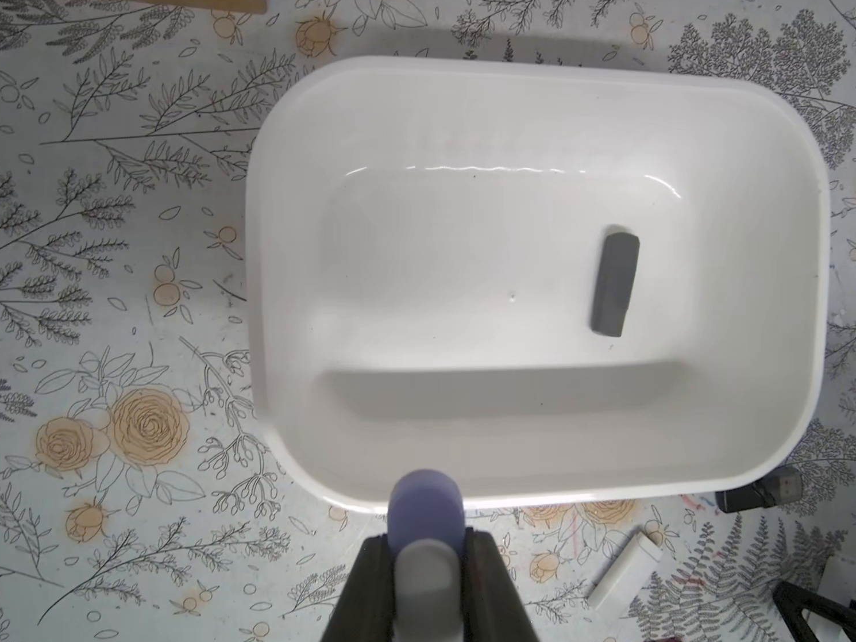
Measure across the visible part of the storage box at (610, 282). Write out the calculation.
Physical span ≈ 26.1 cm
Edge pixels: (246, 286), (828, 280)
Span in the image = √((828 - 246)² + (286 - 280)²) = 582 px
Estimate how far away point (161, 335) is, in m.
0.197
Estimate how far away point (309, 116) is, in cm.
15.9
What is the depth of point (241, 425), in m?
0.204
